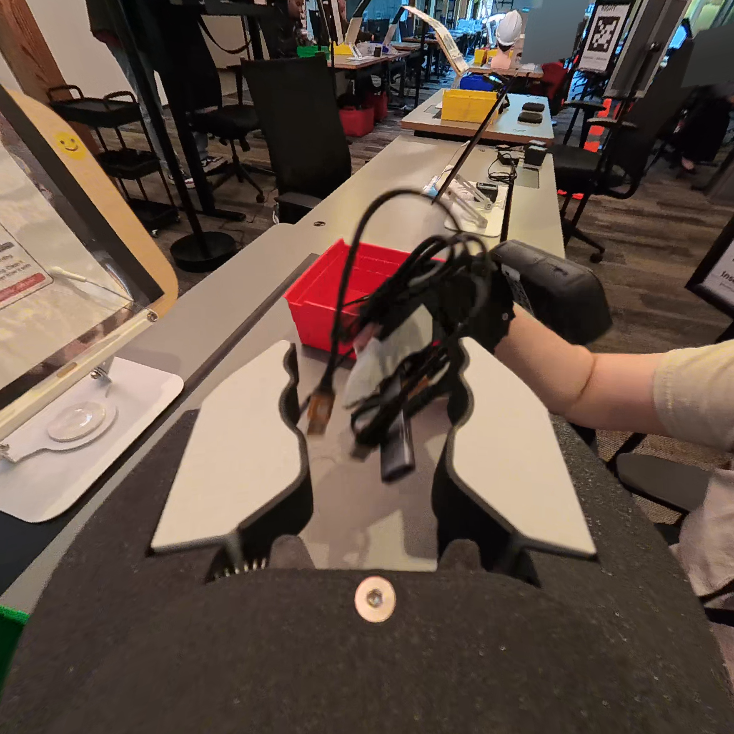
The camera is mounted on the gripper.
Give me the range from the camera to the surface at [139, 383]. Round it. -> The depth is 51 centimetres.
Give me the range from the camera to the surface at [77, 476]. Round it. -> The depth is 41 centimetres.
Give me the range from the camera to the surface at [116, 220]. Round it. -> The depth is 39 centimetres.
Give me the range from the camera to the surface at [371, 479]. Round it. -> The depth is 42 centimetres.
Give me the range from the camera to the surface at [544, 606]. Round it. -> The depth is 5 centimetres.
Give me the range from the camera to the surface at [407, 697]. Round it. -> The depth is 4 centimetres.
